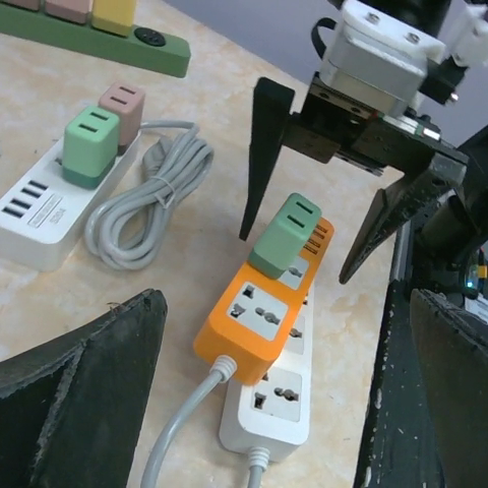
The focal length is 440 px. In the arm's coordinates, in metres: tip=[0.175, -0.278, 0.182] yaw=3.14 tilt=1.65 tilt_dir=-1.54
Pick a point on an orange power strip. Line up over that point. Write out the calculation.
Orange power strip: at (259, 309)
Spot straight below the gripper: (183, 466)
Offset right in the image ≈ 0.023 m
Offset up in the image ≈ 0.077 m
Image right, in the arm's axes = (cos(yaw), sin(yaw)) = (cos(3.14), sin(3.14)) = (-1.000, 0.002)
Image up, in the arm's axes = (-sin(yaw), cos(yaw)) = (-0.002, -1.000)
Move = offset right · image right + offset up · image up = 0.023 · (-1.000, 0.002) + 0.077 · (-0.002, -1.000) = (-0.023, -0.077) m
New position = tip + move = (0.175, -0.278) + (-0.023, -0.077) = (0.152, -0.355) m
Length of the move = √((-0.023)² + (-0.077)²) = 0.080 m
Already lined up (within 0.02 m)? 0.080 ≥ 0.02, so no
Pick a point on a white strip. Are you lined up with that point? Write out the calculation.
White strip: at (280, 397)
Spot straight below the gripper: (183, 466)
Offset right in the image ≈ 0.051 m
Offset up in the image ≈ 0.039 m
Image right, in the arm's axes = (cos(yaw), sin(yaw)) = (cos(3.14), sin(3.14)) = (-1.000, 0.002)
Image up, in the arm's axes = (-sin(yaw), cos(yaw)) = (-0.002, -1.000)
Move = offset right · image right + offset up · image up = 0.051 · (-1.000, 0.002) + 0.039 · (-0.002, -1.000) = (-0.051, -0.039) m
New position = tip + move = (0.175, -0.278) + (-0.051, -0.039) = (0.124, -0.317) m
Length of the move = √((-0.051)² + (-0.039)²) = 0.064 m
Lined up (within 0.02 m)? 0.064 ≥ 0.02, so no
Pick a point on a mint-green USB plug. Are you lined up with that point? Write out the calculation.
Mint-green USB plug: at (287, 234)
Spot straight below the gripper: (183, 466)
Offset right in the image ≈ 0.026 m
Offset up in the image ≈ 0.107 m
Image right, in the arm's axes = (cos(yaw), sin(yaw)) = (cos(3.14), sin(3.14)) = (-1.000, 0.002)
Image up, in the arm's axes = (-sin(yaw), cos(yaw)) = (-0.002, -1.000)
Move = offset right · image right + offset up · image up = 0.026 · (-1.000, 0.002) + 0.107 · (-0.002, -1.000) = (-0.026, -0.107) m
New position = tip + move = (0.175, -0.278) + (-0.026, -0.107) = (0.149, -0.385) m
Length of the move = √((-0.026)² + (-0.107)²) = 0.110 m
Lined up (within 0.02 m)? 0.110 ≥ 0.02, so no
